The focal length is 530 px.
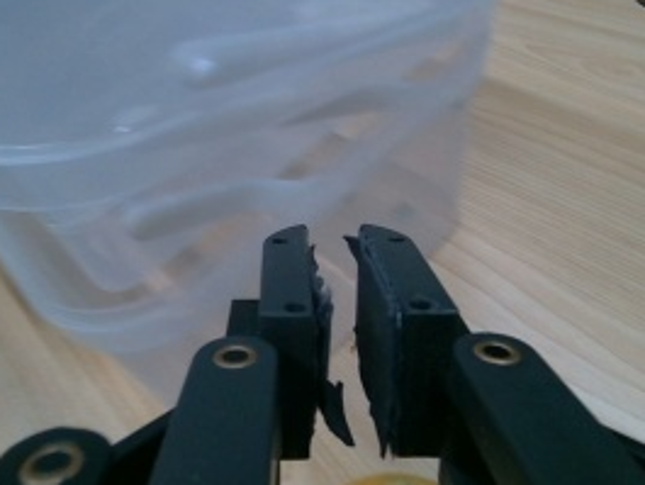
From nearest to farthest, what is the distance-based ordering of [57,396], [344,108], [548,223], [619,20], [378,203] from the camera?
[344,108] → [378,203] → [57,396] → [548,223] → [619,20]

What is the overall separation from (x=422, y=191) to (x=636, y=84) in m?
0.18

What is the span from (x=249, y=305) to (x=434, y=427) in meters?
0.04

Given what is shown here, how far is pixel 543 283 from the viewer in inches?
9.53

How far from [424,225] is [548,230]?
0.213 feet

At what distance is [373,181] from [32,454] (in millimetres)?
153

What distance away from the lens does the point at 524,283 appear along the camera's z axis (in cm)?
24.3

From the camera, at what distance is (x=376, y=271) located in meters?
0.09

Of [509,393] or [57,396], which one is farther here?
[57,396]

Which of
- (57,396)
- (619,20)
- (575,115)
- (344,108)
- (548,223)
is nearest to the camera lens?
(344,108)

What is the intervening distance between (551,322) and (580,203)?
72mm

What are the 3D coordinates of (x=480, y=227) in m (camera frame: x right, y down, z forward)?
(0.077, -0.007, 0.266)

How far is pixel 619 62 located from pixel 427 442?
13.12 inches

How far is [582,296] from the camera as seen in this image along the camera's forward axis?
0.24 m

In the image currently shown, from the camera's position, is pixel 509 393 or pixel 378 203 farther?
pixel 378 203

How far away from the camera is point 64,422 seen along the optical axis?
22.7cm

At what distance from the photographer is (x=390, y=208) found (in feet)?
0.70

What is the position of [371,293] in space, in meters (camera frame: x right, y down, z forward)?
(0.008, 0.009, 0.090)

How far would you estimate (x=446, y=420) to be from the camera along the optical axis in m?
0.08

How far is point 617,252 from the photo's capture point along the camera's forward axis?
0.25 m

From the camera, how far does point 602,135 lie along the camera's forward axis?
296 mm

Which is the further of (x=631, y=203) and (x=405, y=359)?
(x=631, y=203)

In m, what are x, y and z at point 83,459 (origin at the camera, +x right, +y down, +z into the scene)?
(-0.025, 0.023, 0.055)
